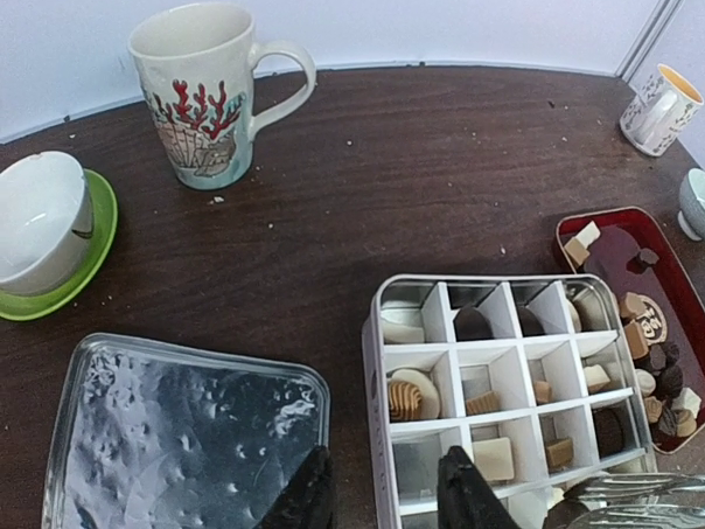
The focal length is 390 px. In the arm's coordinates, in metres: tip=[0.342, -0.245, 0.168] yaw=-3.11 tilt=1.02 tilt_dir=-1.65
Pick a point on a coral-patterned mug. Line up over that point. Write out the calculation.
Coral-patterned mug: pixel (201, 103)
Where the gripper would land: (344, 479)
Offset right in the picture ~ -0.120 m
Offset up in the picture ~ 0.210 m
Picture right, in the arm's axes = (cos(yaw), sin(yaw)) = (cos(-3.11), sin(-3.11)) = (-1.000, -0.032)
Picture up, in the arm's axes = (-sin(yaw), cos(yaw)) = (0.032, -1.000)
Move = offset right * picture right + offset up * picture up = -0.120 * (-1.000, -0.032) + 0.210 * (0.032, -1.000) = (0.127, -0.206) m
Goal = tip + move = (0.342, -0.245) + (0.127, -0.206) = (0.469, -0.451) m
Length of the move = sqrt(0.127**2 + (-0.206)**2) = 0.242 m
Lined up before moving (within 0.02 m)? 0.242 >= 0.02, so no
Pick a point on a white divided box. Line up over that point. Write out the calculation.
White divided box: pixel (416, 307)
Where the gripper would land: (344, 479)
Offset right in the picture ~ 0.044 m
Offset up in the picture ~ 0.119 m
Picture right, in the arm's axes = (cos(yaw), sin(yaw)) = (cos(-3.11), sin(-3.11)) = (-1.000, -0.032)
Picture up, in the arm's axes = (-sin(yaw), cos(yaw)) = (0.032, -1.000)
Move = offset right * picture right + offset up * picture up = 0.044 * (-1.000, -0.032) + 0.119 * (0.032, -1.000) = (-0.040, -0.120) m
Goal = tip + move = (0.342, -0.245) + (-0.040, -0.120) = (0.302, -0.365) m
Length of the move = sqrt((-0.040)**2 + (-0.120)**2) = 0.126 m
Lined up before moving (within 0.02 m)? 0.126 >= 0.02, so no
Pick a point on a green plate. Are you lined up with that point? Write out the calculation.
Green plate: pixel (53, 300)
Where the gripper would land: (344, 479)
Offset right in the picture ~ -0.230 m
Offset up in the picture ~ 0.089 m
Picture right, in the arm's axes = (cos(yaw), sin(yaw)) = (cos(-3.11), sin(-3.11)) = (-1.000, -0.032)
Picture up, in the arm's axes = (-sin(yaw), cos(yaw)) = (0.032, -1.000)
Move = offset right * picture right + offset up * picture up = -0.230 * (-1.000, -0.032) + 0.089 * (0.032, -1.000) = (0.233, -0.082) m
Goal = tip + move = (0.342, -0.245) + (0.233, -0.082) = (0.575, -0.327) m
Length of the move = sqrt(0.233**2 + (-0.082)**2) = 0.247 m
Lined up (within 0.02 m)? 0.247 >= 0.02, so no
